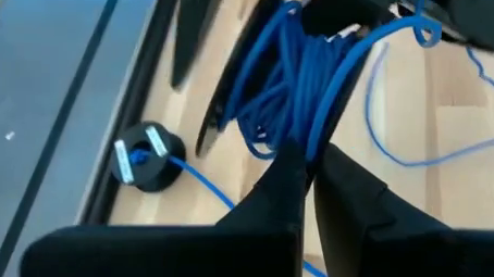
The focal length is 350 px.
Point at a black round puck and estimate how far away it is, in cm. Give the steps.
Location: (147, 162)
Opposite edges: (115, 144), (180, 167)
Span in pixels = sqrt((180 - 115)**2 + (167 - 144)**2) = 69 px
Real span ~ 7.3 cm
Depth = focal length * real span / span in pixels = 350 * 7.3 / 69 = 37.0 cm
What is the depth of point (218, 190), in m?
0.348
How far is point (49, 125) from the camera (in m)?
1.641
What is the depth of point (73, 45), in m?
1.884
